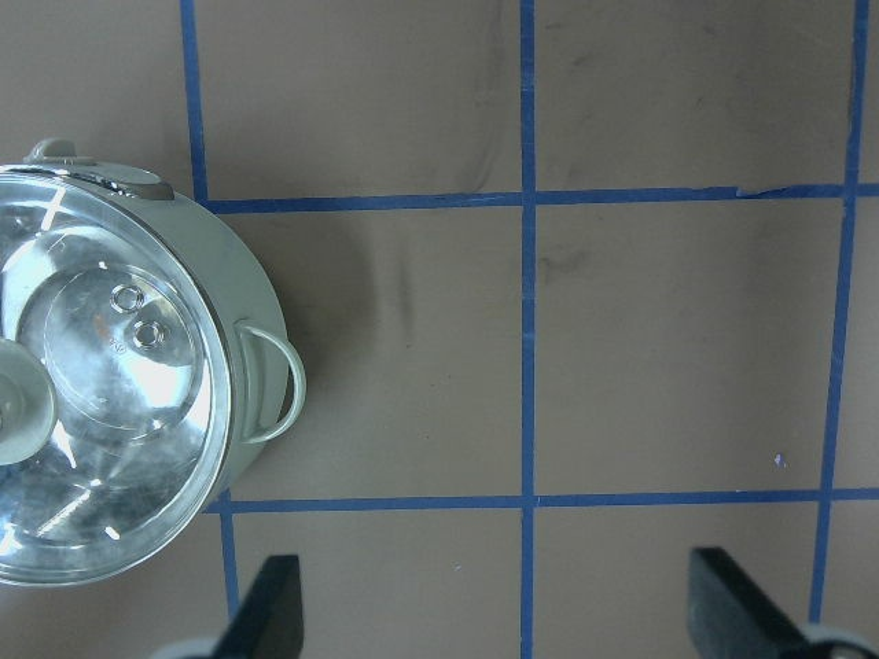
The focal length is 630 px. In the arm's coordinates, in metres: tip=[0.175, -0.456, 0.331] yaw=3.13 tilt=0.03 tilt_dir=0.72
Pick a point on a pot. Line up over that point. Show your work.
Pot: at (147, 356)
Spot straight below the gripper: (469, 356)
Gap right in the picture ~ -0.220 m
Gap up in the picture ~ 0.013 m
Picture right, in the arm's axes = (cos(yaw), sin(yaw)) = (cos(3.13), sin(3.13)) = (-1.000, 0.012)
Picture up, in the arm's axes = (-sin(yaw), cos(yaw)) = (-0.012, -1.000)
Move = gap right * picture right + gap up * picture up = -0.220 * (-1.000, 0.012) + 0.013 * (-0.012, -1.000) = (0.220, -0.016) m
New position = tip + move = (0.175, -0.456) + (0.220, -0.016) = (0.395, -0.472) m
Distance to move = sqrt(0.220**2 + (-0.016)**2) = 0.221 m
Lined up before moving (within 0.02 m)? 0.221 >= 0.02, so no
